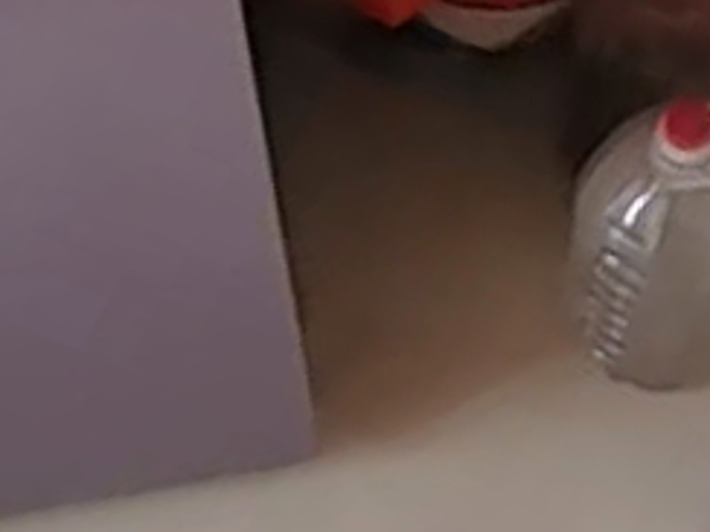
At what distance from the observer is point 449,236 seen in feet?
6.386

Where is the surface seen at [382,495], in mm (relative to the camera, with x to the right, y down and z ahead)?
(26, 215, 1694)

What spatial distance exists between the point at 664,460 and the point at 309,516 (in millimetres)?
337

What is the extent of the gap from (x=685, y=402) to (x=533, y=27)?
1.237 ft

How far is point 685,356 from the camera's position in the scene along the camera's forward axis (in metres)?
1.613

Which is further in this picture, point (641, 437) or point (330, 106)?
point (330, 106)

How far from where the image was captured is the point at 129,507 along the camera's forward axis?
5.717 ft

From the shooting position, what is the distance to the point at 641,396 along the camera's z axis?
1.642 m

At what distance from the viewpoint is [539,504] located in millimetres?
1645

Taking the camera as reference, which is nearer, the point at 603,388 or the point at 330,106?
the point at 603,388

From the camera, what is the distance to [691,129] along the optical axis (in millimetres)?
1474

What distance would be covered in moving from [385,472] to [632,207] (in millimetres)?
359

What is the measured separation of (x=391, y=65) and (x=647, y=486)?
54.1cm

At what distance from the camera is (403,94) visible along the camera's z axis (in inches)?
75.07

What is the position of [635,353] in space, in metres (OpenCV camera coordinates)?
(0.254, 0.079, 1.634)

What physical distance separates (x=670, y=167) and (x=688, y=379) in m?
0.238

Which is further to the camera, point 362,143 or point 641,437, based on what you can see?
point 362,143

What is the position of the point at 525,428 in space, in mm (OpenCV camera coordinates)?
(158, 151, 1679)

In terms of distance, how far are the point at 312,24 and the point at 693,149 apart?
55.1 centimetres

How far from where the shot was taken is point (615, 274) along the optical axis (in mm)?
1634

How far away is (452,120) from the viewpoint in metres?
1.910
